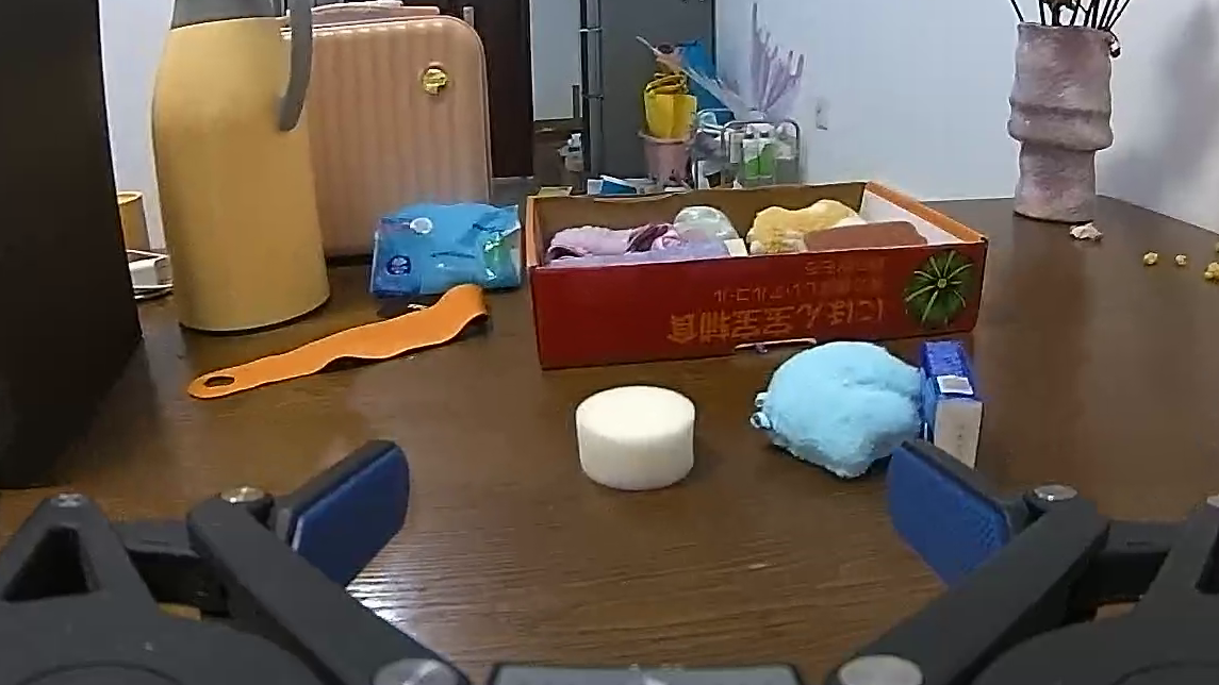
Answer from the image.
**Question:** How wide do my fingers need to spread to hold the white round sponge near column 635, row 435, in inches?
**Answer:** Something like 2.3 inches.

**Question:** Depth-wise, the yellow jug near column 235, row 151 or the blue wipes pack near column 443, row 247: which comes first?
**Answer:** The yellow jug.

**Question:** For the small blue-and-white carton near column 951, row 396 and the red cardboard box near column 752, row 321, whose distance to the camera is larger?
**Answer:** The more distant is the red cardboard box.

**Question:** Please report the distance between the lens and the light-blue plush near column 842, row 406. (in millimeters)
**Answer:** Looks like 388 millimeters.

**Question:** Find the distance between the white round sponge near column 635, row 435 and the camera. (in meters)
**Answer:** About 0.370 meters.

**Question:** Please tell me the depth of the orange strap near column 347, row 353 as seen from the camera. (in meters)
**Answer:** It's roughly 0.528 meters from the lens.

